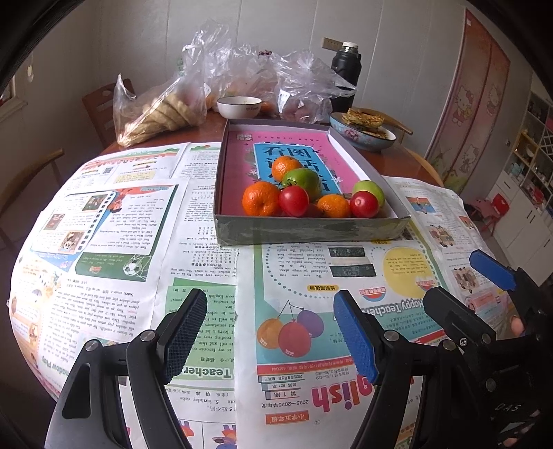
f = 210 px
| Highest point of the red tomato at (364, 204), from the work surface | 5.7 cm |
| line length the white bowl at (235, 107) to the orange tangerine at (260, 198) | 35.4 cm |
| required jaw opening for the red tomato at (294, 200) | 2.8 cm |
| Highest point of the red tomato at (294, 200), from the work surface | 6.0 cm |
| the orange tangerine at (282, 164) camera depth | 25.8 cm |
